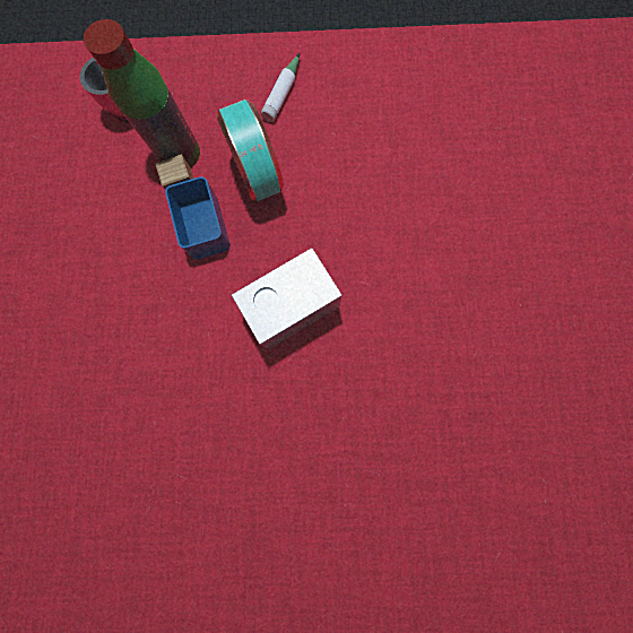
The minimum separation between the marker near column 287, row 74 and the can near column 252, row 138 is 3.1 centimeters.
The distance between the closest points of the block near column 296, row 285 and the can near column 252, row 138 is 7.4 centimeters.
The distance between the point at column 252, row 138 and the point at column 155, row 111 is 9.0 centimeters.
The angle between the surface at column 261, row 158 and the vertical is 44°.
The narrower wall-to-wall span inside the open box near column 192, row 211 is 3.9 centimeters.
